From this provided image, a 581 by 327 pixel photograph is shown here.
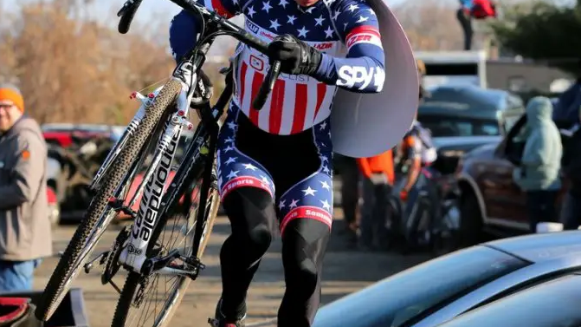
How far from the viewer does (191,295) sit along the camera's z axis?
39.0 feet

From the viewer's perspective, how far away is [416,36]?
239 ft

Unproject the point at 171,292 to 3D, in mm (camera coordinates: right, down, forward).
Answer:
(-524, 566, 5216)

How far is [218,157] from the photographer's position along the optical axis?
14.9 ft

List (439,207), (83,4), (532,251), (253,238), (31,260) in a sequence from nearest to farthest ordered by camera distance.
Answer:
(253,238) < (532,251) < (31,260) < (439,207) < (83,4)

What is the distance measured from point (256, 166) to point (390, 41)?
2.33 ft

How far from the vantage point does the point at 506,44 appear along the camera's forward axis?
34.4m

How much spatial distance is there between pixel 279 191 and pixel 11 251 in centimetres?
393

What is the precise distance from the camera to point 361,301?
17.7 ft

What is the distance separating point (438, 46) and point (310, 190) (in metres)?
74.2

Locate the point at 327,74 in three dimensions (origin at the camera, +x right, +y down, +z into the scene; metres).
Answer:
(0.13, -0.30, 3.97)

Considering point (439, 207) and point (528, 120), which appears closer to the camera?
point (528, 120)

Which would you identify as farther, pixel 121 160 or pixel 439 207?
pixel 439 207

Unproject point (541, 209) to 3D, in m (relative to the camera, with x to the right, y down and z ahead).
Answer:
(2.44, 0.45, 11.40)

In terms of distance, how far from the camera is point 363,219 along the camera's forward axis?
14.8 meters

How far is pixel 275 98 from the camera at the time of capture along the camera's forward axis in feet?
14.6

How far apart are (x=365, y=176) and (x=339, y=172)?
91.9 inches

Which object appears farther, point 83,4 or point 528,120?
point 83,4

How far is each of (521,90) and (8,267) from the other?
70.9 feet

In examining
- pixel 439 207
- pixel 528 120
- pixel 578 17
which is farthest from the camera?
pixel 578 17

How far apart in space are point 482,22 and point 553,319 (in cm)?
3296

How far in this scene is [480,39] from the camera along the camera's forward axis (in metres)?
59.5

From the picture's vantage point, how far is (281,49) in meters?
3.85
